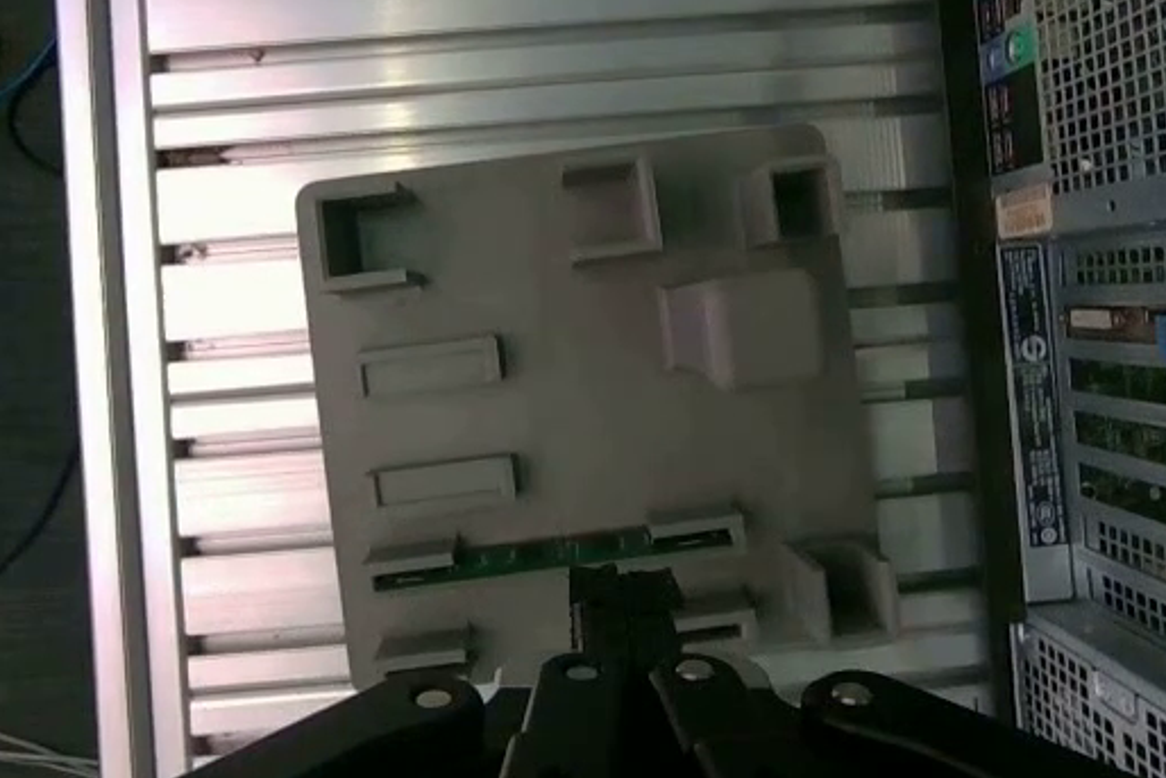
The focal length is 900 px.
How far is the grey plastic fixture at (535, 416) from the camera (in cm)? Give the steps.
Real size ≈ 21.6 cm
Opposite edges: (323, 441), (857, 379)
Size in the image = √((857 - 323)² + (441 - 379)²) = 538 px
Distance from the camera = focal length · real size / size in the image = 900 · 21.6 / 538 = 36.1 cm
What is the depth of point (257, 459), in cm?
36.5
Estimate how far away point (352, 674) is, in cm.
35.3
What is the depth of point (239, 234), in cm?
36.8
